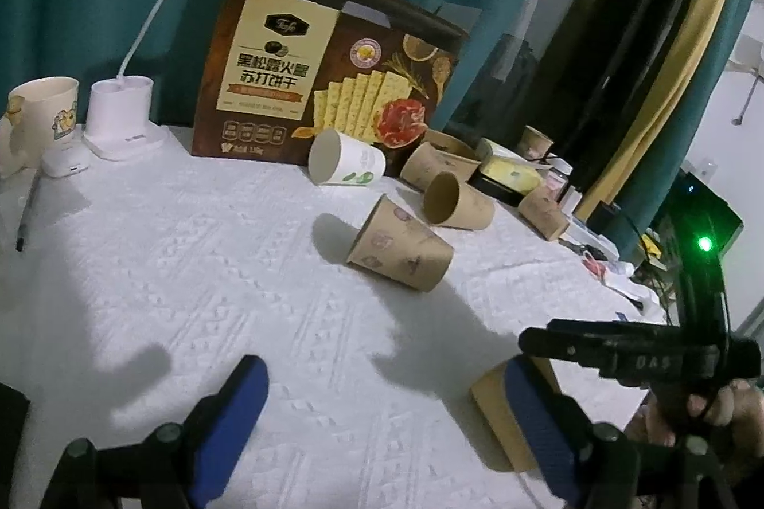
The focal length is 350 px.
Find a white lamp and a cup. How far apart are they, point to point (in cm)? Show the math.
White lamp: pixel (119, 128), depth ≈ 31.1 cm
Cup: pixel (393, 245), depth ≈ 30.5 cm
Gap across the image ≈ 35.7 cm
Depth gap = 31.1 − 30.5 = 0.6 cm
Straight-line distance = √(gap across the image² + depth gap²) = √(35.7² + 0.6²) = 35.7 cm
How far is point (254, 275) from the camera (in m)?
0.277
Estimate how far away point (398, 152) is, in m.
0.514
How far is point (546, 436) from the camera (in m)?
0.082
